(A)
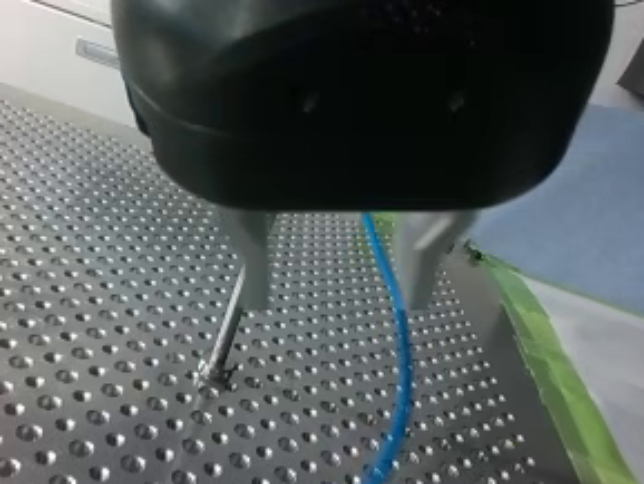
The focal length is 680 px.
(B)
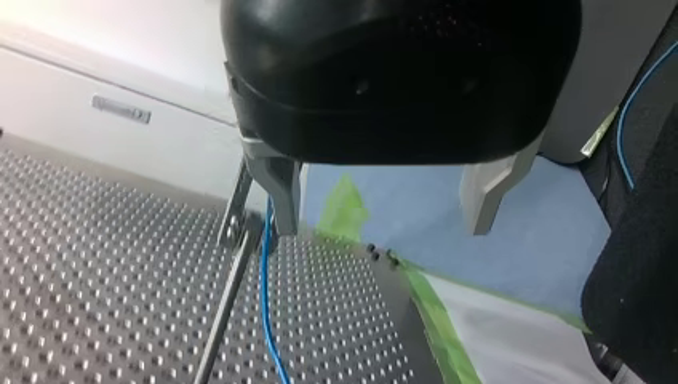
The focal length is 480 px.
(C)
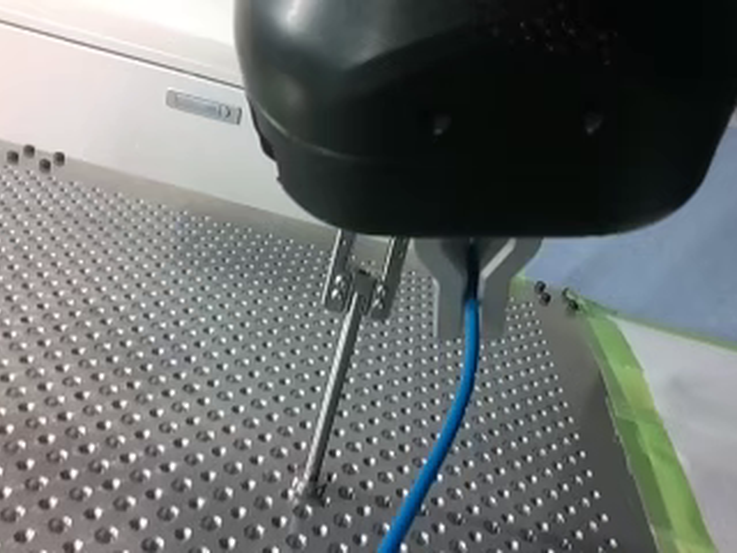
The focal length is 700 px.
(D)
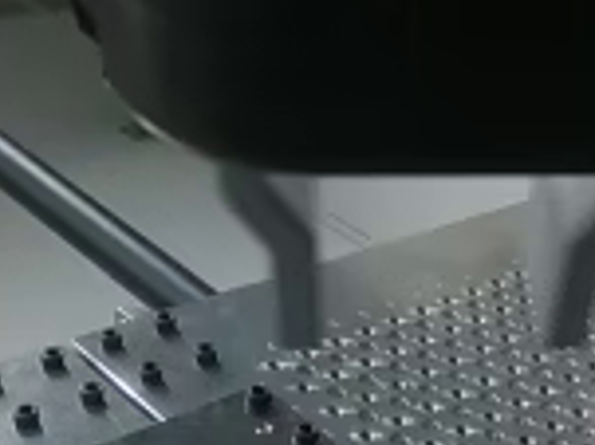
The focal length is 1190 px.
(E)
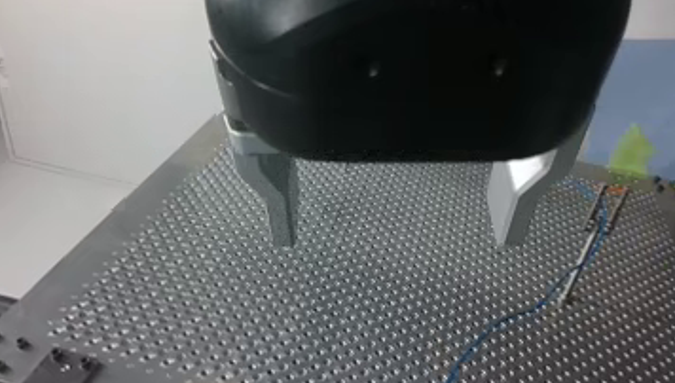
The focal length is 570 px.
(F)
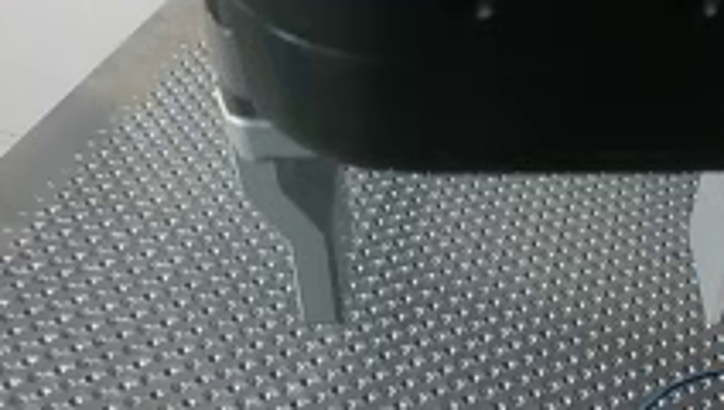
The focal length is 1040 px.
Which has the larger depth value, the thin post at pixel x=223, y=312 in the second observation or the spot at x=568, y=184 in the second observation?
The spot at x=568, y=184 in the second observation
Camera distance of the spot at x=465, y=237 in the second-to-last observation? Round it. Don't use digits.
Eighty centimetres
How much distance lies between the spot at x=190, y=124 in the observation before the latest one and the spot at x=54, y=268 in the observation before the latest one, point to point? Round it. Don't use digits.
One hundred fifteen centimetres
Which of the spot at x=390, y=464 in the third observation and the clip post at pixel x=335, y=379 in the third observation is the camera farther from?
The spot at x=390, y=464 in the third observation
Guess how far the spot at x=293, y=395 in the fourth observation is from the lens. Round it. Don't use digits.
Fifty-two centimetres
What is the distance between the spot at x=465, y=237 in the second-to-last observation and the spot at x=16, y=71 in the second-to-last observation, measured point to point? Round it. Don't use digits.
One hundred sixty-three centimetres
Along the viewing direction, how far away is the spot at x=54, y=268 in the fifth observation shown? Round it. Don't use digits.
Sixty-six centimetres
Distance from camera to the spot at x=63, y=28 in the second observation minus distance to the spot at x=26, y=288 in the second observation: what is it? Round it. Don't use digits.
Eighty-one centimetres
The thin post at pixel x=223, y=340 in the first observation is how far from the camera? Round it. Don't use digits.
Thirty-two centimetres
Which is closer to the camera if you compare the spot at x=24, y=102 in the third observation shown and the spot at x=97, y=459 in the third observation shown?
The spot at x=97, y=459 in the third observation shown
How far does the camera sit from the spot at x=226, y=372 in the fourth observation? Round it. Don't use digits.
Fifty-two centimetres
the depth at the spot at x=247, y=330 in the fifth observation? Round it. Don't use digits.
Sixty-one centimetres
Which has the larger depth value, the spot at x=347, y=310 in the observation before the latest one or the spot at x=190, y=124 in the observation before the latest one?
The spot at x=190, y=124 in the observation before the latest one
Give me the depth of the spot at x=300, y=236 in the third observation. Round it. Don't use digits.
Sixty-nine centimetres
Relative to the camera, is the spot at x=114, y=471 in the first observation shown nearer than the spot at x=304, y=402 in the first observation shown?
Yes
